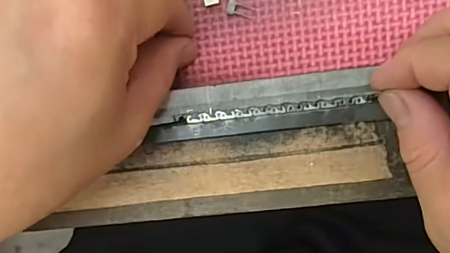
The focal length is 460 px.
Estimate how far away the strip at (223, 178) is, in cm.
22.4
